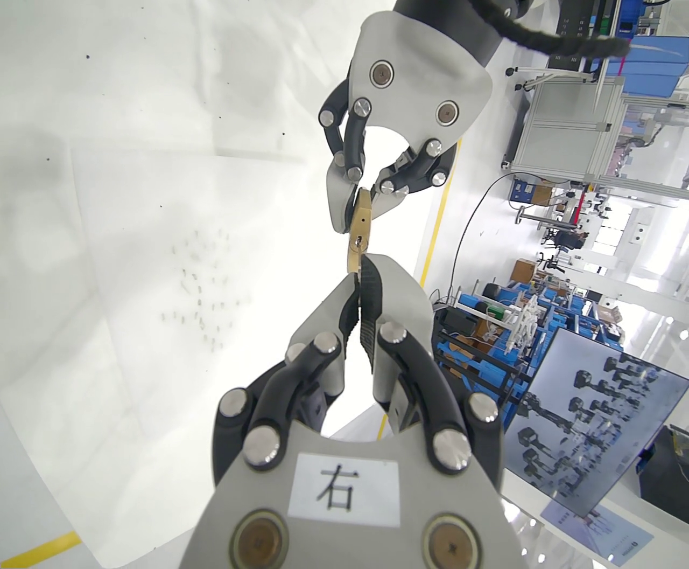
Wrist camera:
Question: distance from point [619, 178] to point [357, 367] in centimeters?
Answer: 324.9 cm

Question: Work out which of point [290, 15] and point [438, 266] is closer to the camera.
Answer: Point [290, 15]

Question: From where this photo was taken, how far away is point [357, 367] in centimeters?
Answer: 54.7 cm

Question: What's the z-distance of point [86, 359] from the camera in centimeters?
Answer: 21.1 cm

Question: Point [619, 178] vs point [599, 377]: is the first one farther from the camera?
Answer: Yes

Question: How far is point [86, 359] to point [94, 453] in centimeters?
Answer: 12.5 cm

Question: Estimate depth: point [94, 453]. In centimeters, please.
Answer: 24.0 cm

